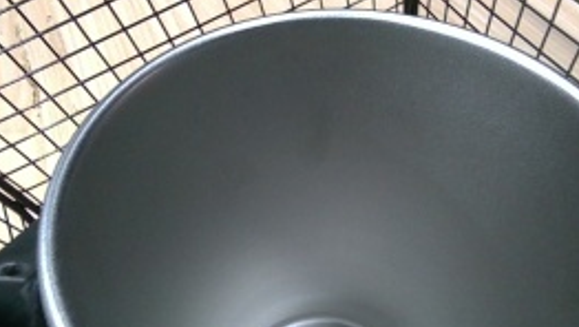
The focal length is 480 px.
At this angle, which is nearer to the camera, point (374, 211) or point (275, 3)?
point (374, 211)

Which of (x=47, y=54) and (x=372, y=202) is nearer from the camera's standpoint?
(x=372, y=202)

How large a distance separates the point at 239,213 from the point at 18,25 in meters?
0.320

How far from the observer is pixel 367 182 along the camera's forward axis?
0.102 m

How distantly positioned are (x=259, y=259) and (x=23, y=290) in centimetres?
5.7

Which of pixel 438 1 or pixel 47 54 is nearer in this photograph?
pixel 438 1

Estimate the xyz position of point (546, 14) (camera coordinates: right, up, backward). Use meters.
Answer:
(0.138, 0.080, -0.259)

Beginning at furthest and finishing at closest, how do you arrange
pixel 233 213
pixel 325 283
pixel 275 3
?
pixel 275 3, pixel 325 283, pixel 233 213

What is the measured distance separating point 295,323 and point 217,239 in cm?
3.8

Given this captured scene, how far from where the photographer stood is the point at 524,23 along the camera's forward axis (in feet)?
0.848

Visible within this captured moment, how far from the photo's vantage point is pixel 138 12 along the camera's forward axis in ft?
1.062

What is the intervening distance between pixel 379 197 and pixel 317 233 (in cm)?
1.8

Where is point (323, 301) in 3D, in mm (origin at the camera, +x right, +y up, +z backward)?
(9, -36, -124)

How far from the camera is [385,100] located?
90mm

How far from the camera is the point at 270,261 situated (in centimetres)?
11.2

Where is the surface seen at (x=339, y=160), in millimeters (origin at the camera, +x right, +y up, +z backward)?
(10, 1, -100)

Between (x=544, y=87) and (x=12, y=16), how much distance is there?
0.377m

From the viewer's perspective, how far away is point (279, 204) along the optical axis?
0.105 meters

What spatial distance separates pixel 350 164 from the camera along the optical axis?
10.0 cm

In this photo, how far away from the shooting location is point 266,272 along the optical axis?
0.113 meters

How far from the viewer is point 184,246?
9.3cm

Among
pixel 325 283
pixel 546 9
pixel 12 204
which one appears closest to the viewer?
pixel 325 283

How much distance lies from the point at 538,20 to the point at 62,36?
0.294 m
